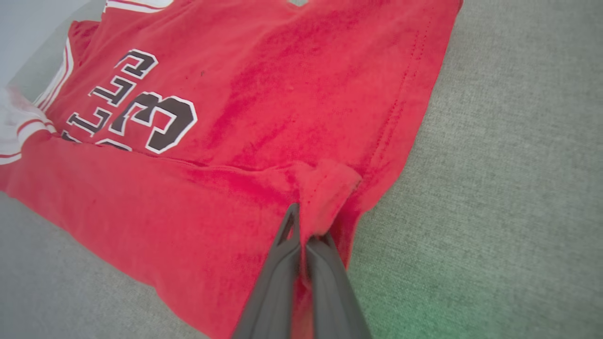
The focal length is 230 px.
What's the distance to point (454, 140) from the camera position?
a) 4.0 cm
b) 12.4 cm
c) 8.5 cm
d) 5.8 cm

b

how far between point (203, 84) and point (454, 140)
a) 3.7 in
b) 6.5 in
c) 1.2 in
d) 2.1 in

b

